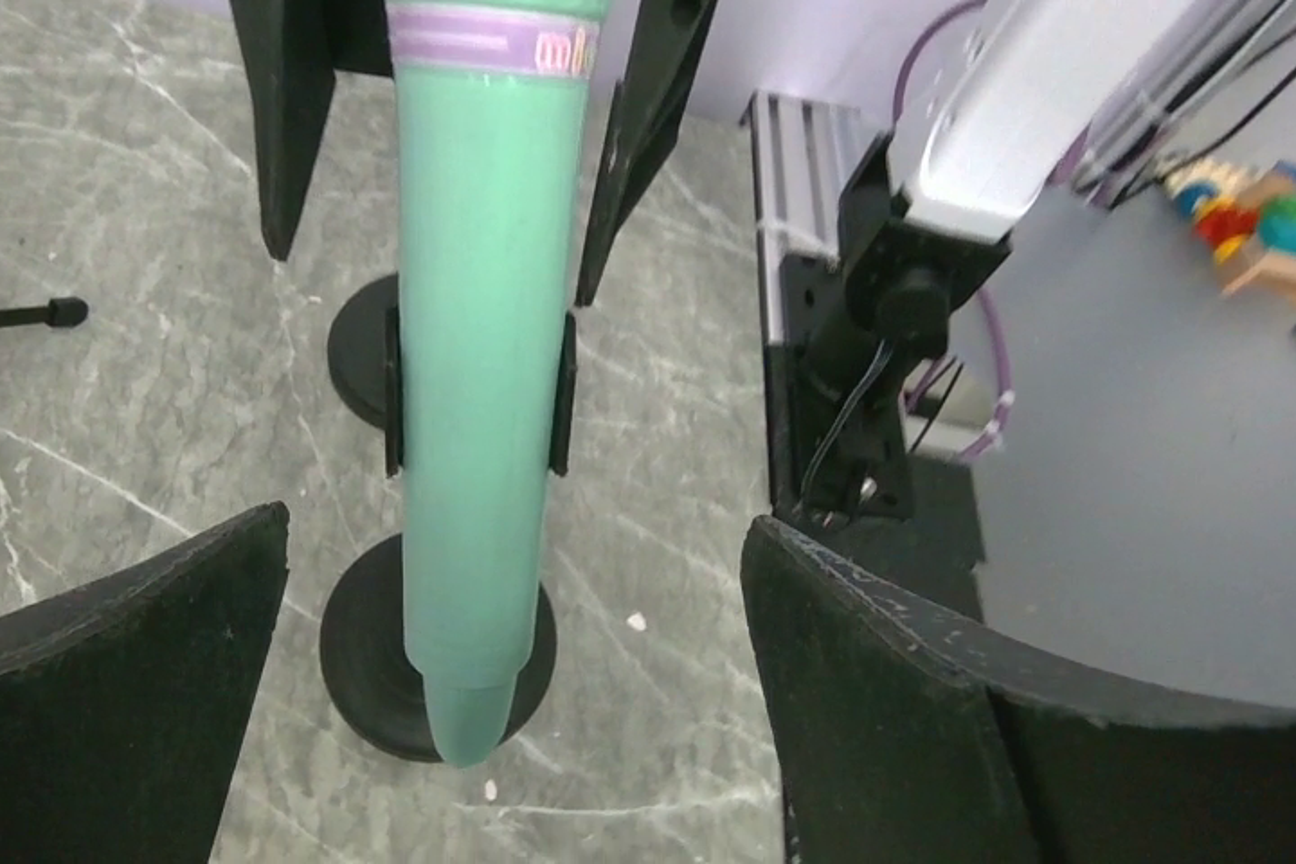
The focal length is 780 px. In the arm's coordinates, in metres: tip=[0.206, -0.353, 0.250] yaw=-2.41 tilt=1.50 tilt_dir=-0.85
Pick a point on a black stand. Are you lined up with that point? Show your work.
Black stand: pixel (369, 674)
Going straight down, the gripper lands at: (505, 567)
Offset right in the picture: about -0.043 m
Offset up in the picture: about 0.040 m (as if seen from straight overhead; perspective puts the point's pixel below the landing spot)
Picture right, in the arm's axes = (cos(yaw), sin(yaw)) = (cos(-2.41), sin(-2.41)) = (-0.744, -0.668)
Picture up, in the arm's axes = (-sin(yaw), cos(yaw)) = (0.668, -0.744)
Move = offset right * picture right + offset up * picture up = -0.043 * (-0.744, -0.668) + 0.040 * (0.668, -0.744) = (0.059, -0.001) m
Goal = tip + move = (0.206, -0.353) + (0.059, -0.001) = (0.265, -0.354) m
Distance to move = sqrt(0.059^2 + (-0.001)^2) = 0.059 m
Lined up (within 0.02 m)? 0.059 >= 0.02, so no
